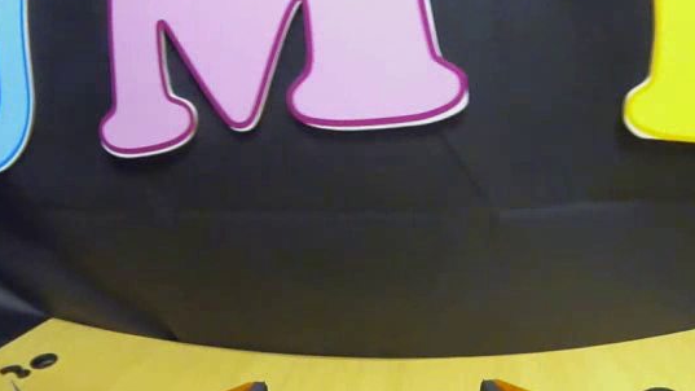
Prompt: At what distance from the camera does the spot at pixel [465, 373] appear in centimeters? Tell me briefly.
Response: It's 44 cm away.

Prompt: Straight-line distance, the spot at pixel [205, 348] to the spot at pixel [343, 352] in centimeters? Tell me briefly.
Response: approx 21 cm

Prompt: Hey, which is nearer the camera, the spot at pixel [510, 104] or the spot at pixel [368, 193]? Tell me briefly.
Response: Closer: the spot at pixel [510, 104]

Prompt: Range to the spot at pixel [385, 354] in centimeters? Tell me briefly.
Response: Depth: 49 cm.

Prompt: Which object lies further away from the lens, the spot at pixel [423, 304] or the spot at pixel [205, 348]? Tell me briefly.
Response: The spot at pixel [205, 348] is farther.

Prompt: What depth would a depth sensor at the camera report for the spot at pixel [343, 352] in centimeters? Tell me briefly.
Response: Depth: 50 cm.

